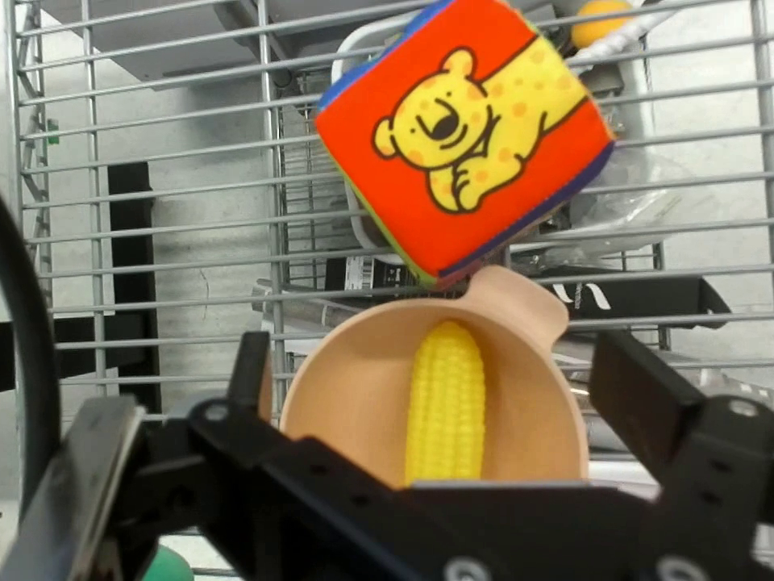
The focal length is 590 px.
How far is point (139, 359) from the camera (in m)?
0.958
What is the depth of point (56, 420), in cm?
10.2
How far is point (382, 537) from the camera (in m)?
0.074
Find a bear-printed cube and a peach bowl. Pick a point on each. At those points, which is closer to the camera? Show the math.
Bear-printed cube: at (459, 137), depth: about 20.7 cm
Peach bowl: at (349, 383), depth: about 27.4 cm
Compare the depths: 20.7 < 27.4
Closer to the camera: bear-printed cube
